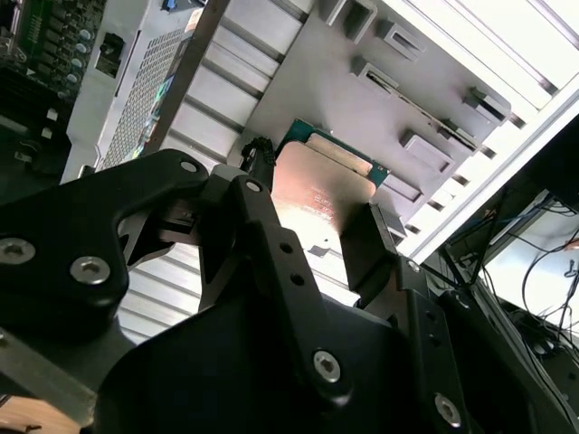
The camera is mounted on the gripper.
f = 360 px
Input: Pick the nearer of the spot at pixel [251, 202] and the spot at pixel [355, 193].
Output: the spot at pixel [251, 202]
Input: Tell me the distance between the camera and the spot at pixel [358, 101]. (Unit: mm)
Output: 347 millimetres
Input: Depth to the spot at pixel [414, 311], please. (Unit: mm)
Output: 94 millimetres
